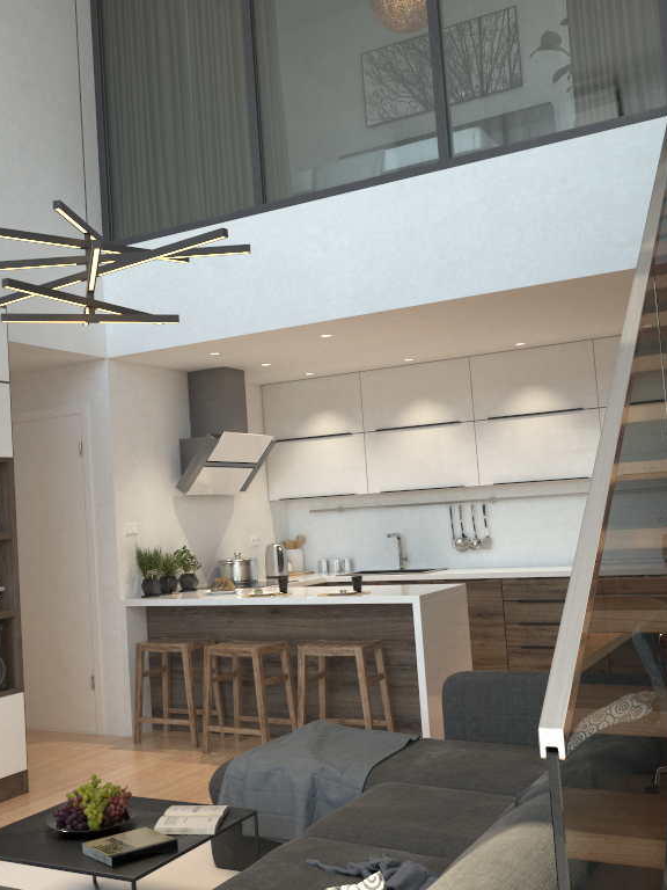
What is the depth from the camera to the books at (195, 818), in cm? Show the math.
Opposite edges: (158, 820), (222, 820)
Physical span across the line of sight ≈ 20.8 cm
Span in pixels = 222 - 158 = 64 px
Focal length ≈ 1030 px
Distance = focal length × physical span / span in pixels = 1030 × 20.8 / 64 = 334.8 cm
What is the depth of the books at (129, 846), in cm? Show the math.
Opposite edges: (86, 856), (167, 835)
Physical span across the line of sight ≈ 24.6 cm
Span in pixels = √((167 - 86)² + (856 - 835)²) = 84 px
Distance = focal length × physical span / span in pixels = 1030 × 24.6 / 84 = 301.6 cm
